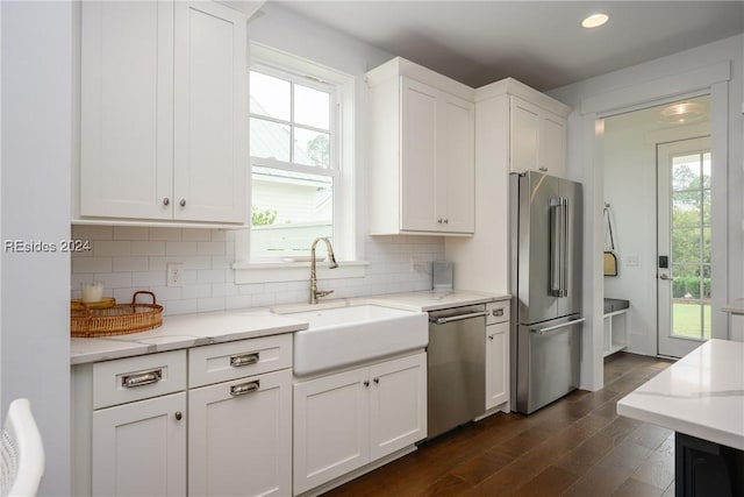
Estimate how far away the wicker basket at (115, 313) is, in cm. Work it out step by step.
Opposite edges: (70, 322), (163, 307)
Physical size ≈ 38.3 cm
Size in the image = √((163 − 70)² + (322 − 307)²) = 94 px
Focal length ≈ 420 px
Depth = focal length × physical size ÷ size in the image = 420 × 38.3 ÷ 94 = 171.1 cm
